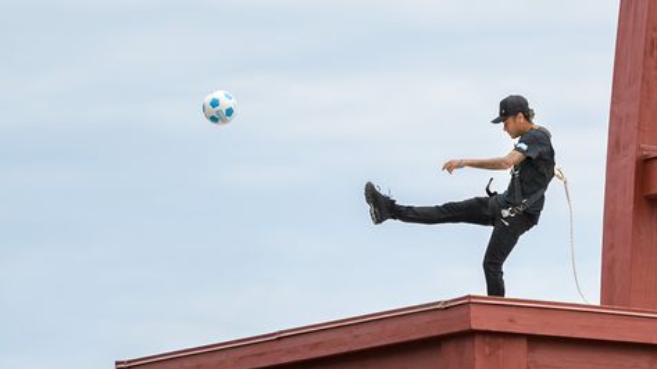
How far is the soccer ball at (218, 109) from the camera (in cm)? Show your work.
Endpoints: (218, 89), (218, 124)
Actual span ~ 14.8 cm
Span in the image = 124 - 89 = 35 px
Focal length ~ 4240 px
Depth = focal length * actual span / span in the image = 4240 * 14.8 / 35 = 1792.9 cm
